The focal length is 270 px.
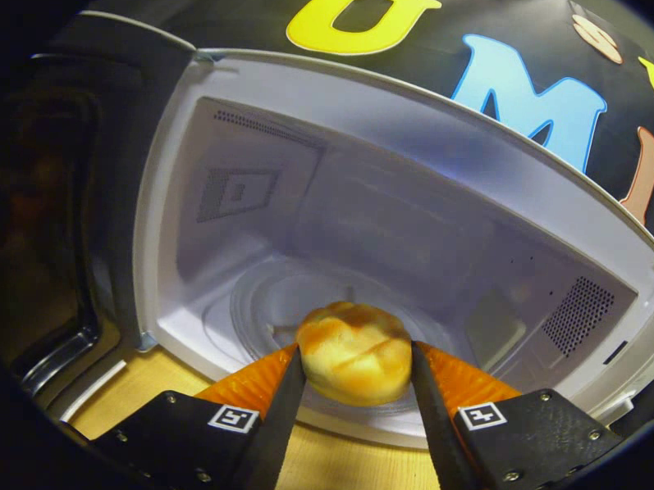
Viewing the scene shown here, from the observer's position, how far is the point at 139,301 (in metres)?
0.159

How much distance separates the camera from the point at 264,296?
0.265m

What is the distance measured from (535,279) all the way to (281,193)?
271 millimetres

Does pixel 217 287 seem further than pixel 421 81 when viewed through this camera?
No

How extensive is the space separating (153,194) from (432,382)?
173mm

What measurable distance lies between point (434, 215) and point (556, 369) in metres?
0.267

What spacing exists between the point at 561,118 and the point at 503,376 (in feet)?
1.600

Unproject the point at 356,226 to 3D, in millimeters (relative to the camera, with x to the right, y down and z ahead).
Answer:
(40, -29, 366)

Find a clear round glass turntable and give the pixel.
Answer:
[285, 304]

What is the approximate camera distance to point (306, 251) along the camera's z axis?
15.51 inches

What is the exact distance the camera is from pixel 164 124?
0.104 metres

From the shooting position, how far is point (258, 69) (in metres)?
0.087

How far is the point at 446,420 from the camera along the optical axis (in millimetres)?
62

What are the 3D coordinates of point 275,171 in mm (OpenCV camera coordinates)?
(-51, -80, 246)

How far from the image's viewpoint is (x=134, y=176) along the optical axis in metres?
0.112

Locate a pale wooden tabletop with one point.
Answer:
[351, 476]

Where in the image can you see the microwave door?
[64,214]

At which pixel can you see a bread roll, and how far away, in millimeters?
[355, 353], 120 millimeters

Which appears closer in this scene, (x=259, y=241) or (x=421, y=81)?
(x=259, y=241)

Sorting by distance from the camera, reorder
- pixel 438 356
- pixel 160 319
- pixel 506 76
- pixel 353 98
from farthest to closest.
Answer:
pixel 506 76 > pixel 160 319 > pixel 438 356 > pixel 353 98

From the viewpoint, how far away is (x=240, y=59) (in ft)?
0.287
